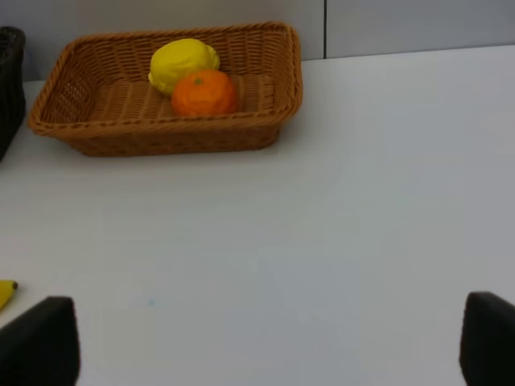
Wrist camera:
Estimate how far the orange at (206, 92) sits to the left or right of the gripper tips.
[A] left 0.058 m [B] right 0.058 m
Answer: A
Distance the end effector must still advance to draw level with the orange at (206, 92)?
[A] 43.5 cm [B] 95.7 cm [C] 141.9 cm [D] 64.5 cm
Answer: A
